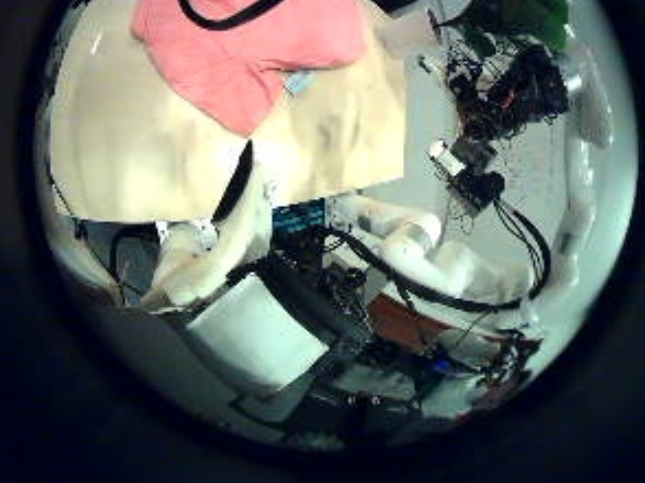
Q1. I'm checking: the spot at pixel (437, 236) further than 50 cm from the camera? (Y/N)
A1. N.

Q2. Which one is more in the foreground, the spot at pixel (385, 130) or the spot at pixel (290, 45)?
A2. The spot at pixel (290, 45).

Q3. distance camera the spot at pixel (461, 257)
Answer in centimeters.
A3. 29.0 cm.

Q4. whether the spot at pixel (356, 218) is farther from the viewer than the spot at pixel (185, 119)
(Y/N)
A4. Y.

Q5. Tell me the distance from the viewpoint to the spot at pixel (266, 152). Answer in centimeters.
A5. 31.0 cm.

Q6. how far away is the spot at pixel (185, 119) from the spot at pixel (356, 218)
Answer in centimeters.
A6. 46.7 cm.

